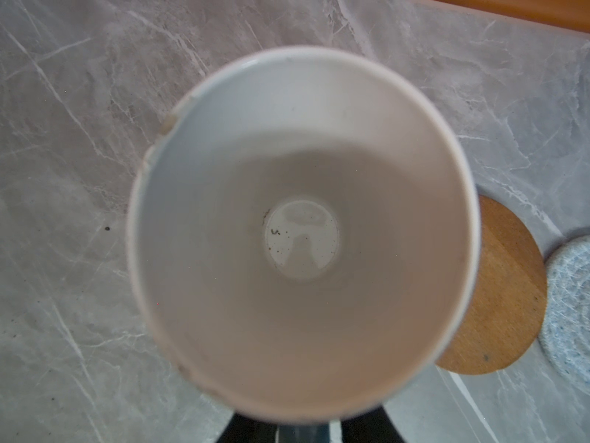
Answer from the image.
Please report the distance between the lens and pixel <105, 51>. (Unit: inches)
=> Roughly 7.5 inches.
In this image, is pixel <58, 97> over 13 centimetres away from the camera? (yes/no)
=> yes
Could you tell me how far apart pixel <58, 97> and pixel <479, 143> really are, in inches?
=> 12.2 inches
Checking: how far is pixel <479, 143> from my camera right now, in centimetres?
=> Approximately 17.7 centimetres.
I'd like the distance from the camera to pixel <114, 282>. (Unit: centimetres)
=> About 17.4 centimetres from the camera.
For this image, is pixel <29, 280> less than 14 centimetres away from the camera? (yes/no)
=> no
